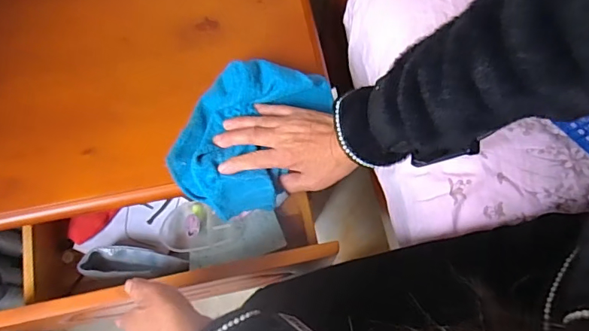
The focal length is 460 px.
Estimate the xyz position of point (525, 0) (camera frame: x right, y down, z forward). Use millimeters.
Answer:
(136, -97, 272)

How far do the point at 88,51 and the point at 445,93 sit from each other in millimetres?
466

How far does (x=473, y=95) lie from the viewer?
32.4 cm

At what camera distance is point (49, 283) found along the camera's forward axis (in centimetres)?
67.1

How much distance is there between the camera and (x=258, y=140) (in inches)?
19.79

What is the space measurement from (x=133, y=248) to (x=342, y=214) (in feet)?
1.62

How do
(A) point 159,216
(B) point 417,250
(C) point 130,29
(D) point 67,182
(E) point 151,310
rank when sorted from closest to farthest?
(E) point 151,310
(B) point 417,250
(D) point 67,182
(C) point 130,29
(A) point 159,216

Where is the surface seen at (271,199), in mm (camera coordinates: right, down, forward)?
(-25, 38, 507)

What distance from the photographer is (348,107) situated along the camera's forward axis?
0.43 m

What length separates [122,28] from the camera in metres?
0.59

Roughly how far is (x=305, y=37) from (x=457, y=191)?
0.877 feet

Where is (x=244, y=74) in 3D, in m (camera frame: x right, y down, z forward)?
(-0.057, -0.103, 0.517)

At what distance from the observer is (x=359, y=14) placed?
1.977 feet

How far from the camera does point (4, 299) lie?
81.9cm

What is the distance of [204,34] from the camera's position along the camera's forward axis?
59.2 cm

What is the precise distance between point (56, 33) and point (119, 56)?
0.10 metres

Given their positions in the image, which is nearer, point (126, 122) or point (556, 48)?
point (556, 48)

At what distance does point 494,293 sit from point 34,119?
0.54 meters

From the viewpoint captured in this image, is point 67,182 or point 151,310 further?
point 67,182

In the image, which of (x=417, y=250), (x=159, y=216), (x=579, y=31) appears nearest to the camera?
(x=579, y=31)

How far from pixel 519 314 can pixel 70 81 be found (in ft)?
1.84

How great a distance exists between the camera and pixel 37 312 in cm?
49.9

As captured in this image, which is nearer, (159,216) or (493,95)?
(493,95)
